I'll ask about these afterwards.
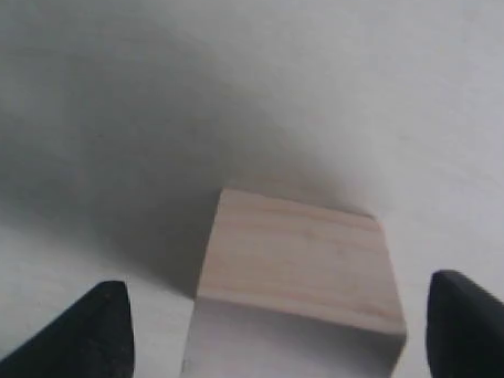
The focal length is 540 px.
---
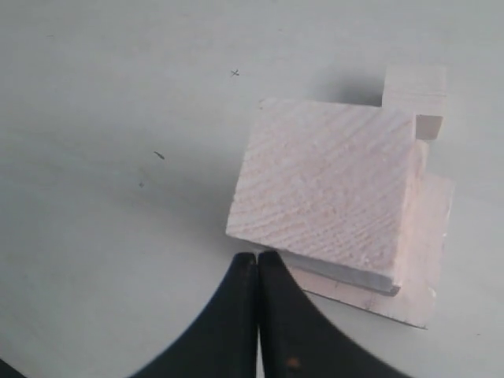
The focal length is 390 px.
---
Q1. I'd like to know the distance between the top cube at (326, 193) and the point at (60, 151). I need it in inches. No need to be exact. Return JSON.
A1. {"estimate_in": 15}

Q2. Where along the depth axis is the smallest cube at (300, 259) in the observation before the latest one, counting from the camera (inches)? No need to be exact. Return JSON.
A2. {"estimate_in": 5}

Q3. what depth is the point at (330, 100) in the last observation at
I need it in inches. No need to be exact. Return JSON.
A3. {"estimate_in": 13}

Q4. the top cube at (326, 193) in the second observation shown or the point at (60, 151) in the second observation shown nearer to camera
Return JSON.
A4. {"estimate": "top cube at (326, 193) in the second observation shown"}

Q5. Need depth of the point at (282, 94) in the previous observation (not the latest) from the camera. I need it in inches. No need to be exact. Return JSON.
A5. {"estimate_in": 5}

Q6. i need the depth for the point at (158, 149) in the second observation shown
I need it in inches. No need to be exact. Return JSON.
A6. {"estimate_in": 15}

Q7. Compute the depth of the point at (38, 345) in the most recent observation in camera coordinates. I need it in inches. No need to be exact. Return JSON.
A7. {"estimate_in": 13}

